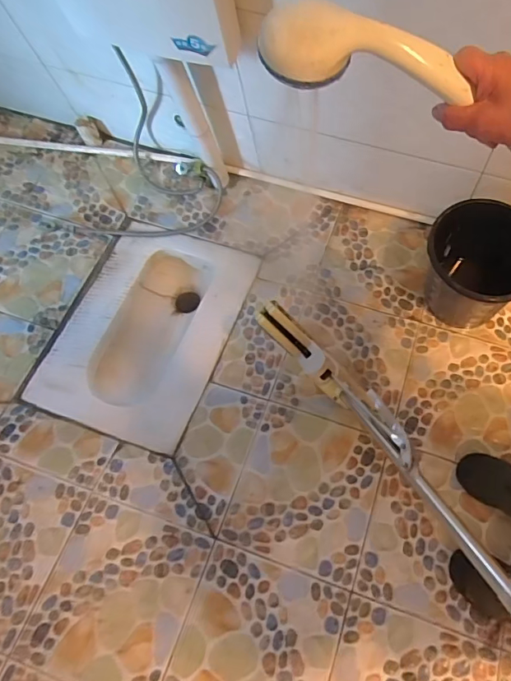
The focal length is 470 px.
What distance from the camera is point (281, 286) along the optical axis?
1.278 metres

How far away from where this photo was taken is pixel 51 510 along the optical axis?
3.917ft

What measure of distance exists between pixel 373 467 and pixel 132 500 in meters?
0.538

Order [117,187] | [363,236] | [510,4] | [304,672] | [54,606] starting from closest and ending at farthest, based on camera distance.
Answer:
[510,4], [304,672], [54,606], [363,236], [117,187]

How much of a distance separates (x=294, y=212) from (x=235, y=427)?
24.38 inches

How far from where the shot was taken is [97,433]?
4.086 ft

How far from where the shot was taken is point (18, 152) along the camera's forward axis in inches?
60.94

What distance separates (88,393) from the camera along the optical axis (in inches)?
50.50

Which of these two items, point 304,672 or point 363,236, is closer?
point 304,672

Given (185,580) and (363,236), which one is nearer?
(185,580)

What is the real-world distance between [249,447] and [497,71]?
3.197ft

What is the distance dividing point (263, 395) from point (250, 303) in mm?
256

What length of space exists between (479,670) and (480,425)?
0.446 meters

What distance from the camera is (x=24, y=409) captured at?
50.87 inches

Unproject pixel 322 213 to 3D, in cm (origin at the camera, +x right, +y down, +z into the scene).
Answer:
(20.6, -38.4, 131.8)

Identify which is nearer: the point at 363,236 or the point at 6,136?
the point at 363,236

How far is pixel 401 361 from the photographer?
44.98 inches

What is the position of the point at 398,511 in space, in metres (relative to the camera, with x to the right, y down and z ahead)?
(0.323, 0.355, 1.052)

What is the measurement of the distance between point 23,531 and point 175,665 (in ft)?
1.380

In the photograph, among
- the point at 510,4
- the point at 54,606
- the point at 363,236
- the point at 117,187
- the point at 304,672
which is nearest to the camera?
the point at 510,4

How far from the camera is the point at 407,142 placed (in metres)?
1.001

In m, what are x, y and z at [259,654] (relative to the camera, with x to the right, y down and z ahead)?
(0.029, 0.583, 1.037)

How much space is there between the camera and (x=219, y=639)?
105.6 cm
